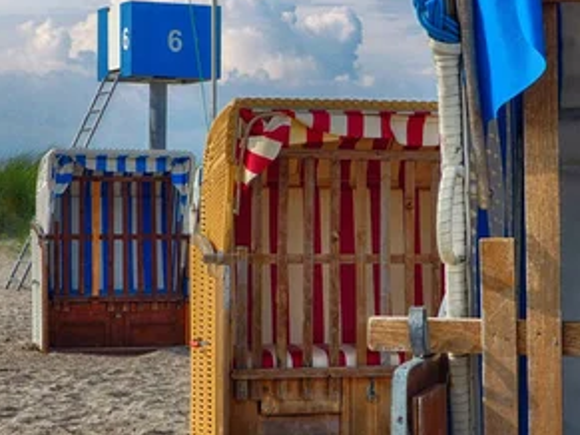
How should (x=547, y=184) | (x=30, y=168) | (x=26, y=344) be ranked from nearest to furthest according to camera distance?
(x=547, y=184) → (x=26, y=344) → (x=30, y=168)

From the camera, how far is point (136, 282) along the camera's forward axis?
14.7 metres

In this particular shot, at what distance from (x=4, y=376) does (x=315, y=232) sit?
5340mm

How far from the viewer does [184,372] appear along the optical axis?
13.2m

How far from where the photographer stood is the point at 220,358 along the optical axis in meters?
8.37

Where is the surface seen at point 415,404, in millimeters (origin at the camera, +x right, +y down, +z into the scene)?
(299, 443, 3431)

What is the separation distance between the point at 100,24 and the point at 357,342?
1814cm

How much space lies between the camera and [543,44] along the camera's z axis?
3.38 meters

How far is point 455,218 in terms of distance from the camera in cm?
366

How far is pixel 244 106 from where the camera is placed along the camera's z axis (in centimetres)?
807

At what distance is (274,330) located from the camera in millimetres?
8670

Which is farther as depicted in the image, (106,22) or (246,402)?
(106,22)

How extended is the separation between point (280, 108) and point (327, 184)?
2.45 feet

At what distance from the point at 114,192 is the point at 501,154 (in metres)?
11.2

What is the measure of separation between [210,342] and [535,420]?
4914mm

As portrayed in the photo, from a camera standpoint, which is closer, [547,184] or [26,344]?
[547,184]

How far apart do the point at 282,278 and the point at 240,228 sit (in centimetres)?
39

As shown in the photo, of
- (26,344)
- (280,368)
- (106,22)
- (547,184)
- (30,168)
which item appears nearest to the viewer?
(547,184)

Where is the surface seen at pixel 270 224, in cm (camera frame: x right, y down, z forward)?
(-12, 4, 869)

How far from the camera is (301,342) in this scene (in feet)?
28.8

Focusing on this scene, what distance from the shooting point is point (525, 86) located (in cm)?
336

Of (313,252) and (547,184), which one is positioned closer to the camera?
(547,184)

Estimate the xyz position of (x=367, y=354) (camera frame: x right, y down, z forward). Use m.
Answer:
(0.47, 0.82, 8.64)
